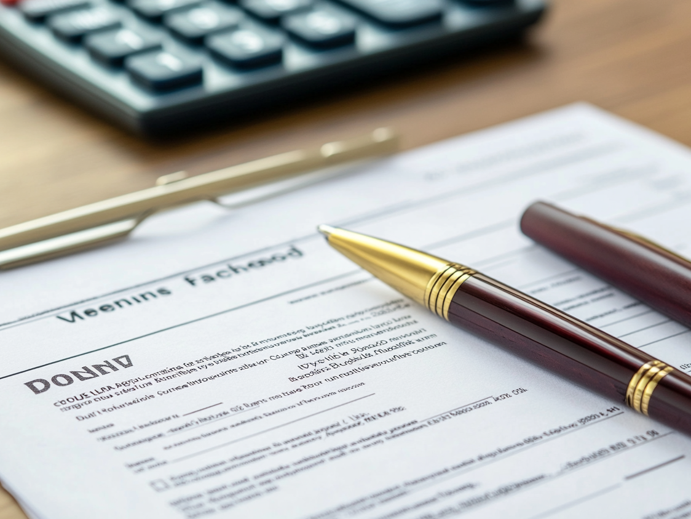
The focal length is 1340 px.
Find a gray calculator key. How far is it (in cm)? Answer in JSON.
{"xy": [120, 45], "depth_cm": 33.7}
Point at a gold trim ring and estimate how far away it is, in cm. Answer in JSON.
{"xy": [645, 384], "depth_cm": 24.9}
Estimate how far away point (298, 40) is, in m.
0.350
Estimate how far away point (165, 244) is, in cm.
30.0
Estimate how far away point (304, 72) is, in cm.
34.4
